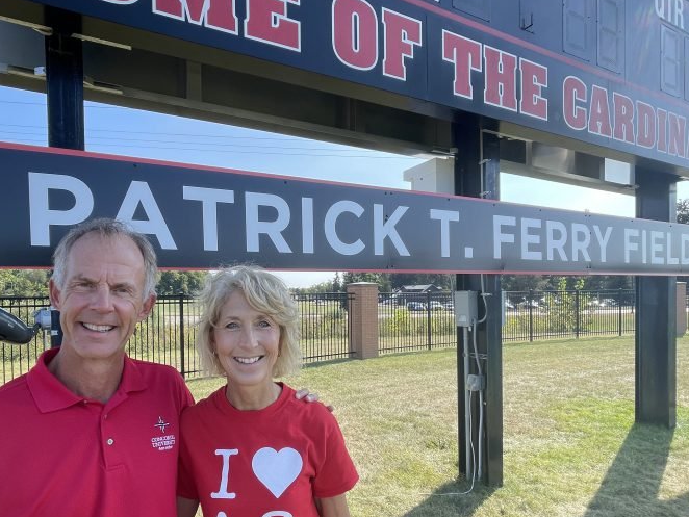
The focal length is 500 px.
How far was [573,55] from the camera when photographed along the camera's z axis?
4790 mm

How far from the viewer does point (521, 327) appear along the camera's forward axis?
20.4m

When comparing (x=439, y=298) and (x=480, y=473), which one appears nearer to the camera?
(x=480, y=473)

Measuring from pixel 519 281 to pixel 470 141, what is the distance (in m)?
67.5

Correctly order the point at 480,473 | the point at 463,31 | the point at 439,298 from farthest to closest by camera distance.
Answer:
the point at 439,298, the point at 480,473, the point at 463,31

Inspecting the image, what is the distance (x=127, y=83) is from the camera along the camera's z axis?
3.42 meters

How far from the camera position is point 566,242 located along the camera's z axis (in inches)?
177

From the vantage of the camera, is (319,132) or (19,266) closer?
(19,266)

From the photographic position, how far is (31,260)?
199 cm

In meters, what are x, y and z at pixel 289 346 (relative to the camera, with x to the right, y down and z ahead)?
(-0.19, 0.30, 1.67)

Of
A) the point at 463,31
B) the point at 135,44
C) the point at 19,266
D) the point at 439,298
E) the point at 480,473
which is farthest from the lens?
the point at 439,298

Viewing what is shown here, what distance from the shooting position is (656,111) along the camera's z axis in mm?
5627

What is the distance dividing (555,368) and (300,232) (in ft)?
34.5

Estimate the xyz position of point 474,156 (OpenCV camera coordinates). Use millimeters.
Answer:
(1100, -858, 4574)

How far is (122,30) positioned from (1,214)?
1051 mm

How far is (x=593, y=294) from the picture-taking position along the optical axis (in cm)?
2139

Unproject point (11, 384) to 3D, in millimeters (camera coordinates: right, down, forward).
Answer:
(-877, 332, 1228)

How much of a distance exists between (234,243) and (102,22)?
1161 millimetres

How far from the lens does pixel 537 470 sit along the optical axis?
5.17 metres

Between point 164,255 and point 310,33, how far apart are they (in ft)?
5.27

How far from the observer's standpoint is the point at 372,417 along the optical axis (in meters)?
7.13

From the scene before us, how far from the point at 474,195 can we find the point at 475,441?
2.31 meters

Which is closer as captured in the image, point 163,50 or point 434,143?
point 163,50
